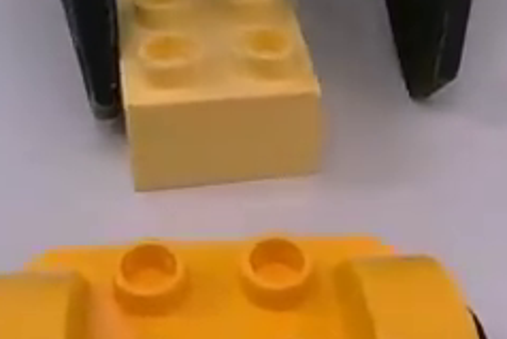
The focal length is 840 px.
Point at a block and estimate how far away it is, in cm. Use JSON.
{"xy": [218, 79], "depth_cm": 13.9}
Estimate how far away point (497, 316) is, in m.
0.133
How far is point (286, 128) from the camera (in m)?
0.144
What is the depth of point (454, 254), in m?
0.141
